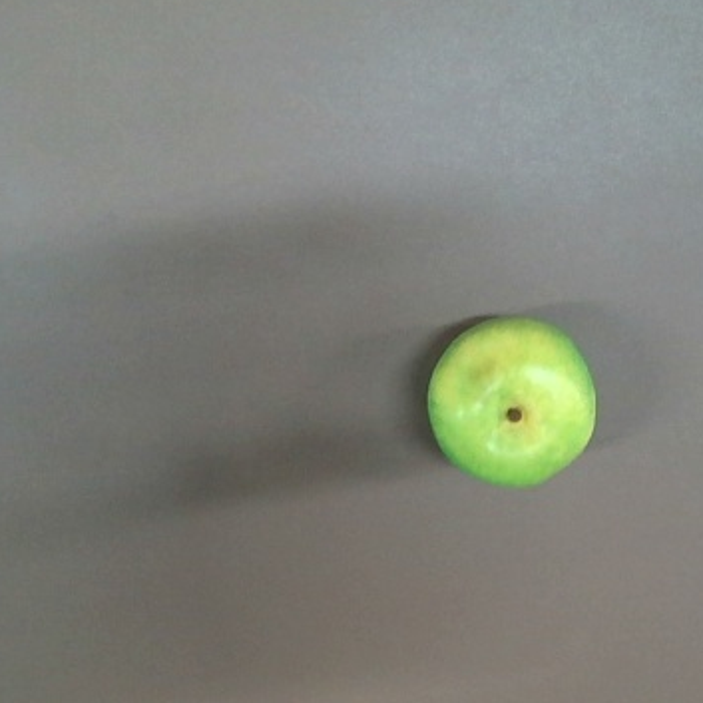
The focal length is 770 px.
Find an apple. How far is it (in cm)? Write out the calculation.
Location: (510, 387)
Endpoints: (511, 317), (511, 484)
Apparent size = 484 − 317 = 167 px
Actual size ≈ 7.9 cm
Depth = focal length × actual size / apparent size = 770 × 7.9 / 167 = 36.4 cm
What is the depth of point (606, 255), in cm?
39.2
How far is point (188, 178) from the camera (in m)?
0.38
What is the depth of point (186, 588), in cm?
45.6
